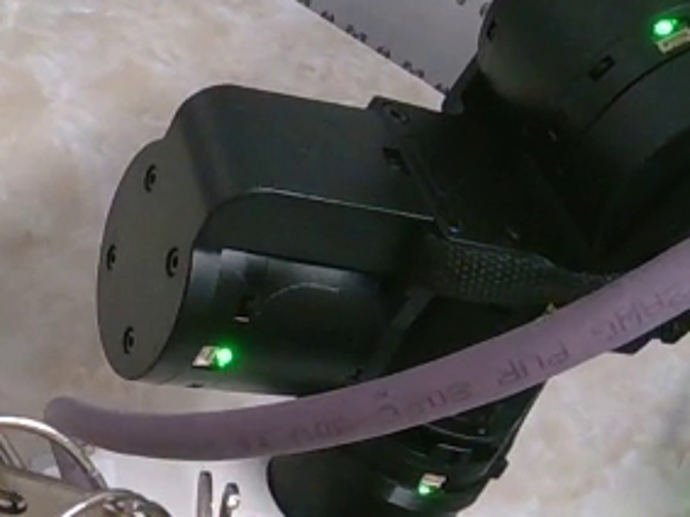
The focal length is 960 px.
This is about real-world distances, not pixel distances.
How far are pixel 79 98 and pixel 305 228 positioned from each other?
41.5 cm

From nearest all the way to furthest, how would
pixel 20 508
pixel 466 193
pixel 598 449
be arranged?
pixel 20 508, pixel 466 193, pixel 598 449

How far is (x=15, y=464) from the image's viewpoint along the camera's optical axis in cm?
9.6

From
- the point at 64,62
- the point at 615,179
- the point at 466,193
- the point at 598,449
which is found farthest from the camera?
the point at 64,62

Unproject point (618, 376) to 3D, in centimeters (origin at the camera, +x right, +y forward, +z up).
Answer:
(15.9, 59.4, -7.1)

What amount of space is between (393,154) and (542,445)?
33.6 centimetres

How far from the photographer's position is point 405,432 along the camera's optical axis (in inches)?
10.07

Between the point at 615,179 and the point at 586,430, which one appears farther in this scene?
the point at 586,430

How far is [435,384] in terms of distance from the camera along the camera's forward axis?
0.547ft

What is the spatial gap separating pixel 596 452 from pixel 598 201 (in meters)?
0.358

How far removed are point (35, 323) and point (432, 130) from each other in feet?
0.874

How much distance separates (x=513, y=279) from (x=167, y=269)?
7.6cm

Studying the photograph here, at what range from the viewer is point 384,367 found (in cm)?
22.9

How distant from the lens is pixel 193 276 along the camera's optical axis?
0.198 m

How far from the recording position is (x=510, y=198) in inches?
9.16

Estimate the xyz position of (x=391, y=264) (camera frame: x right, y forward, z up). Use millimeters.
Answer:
(10, 216, -2)

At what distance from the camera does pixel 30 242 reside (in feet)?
1.555

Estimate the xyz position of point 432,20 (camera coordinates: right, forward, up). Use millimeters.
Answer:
(69, 824, 194)

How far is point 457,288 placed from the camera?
22.0cm

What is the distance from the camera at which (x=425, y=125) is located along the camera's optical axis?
9.43 inches

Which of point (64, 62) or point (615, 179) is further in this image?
point (64, 62)

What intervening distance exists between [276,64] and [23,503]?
62.7 centimetres
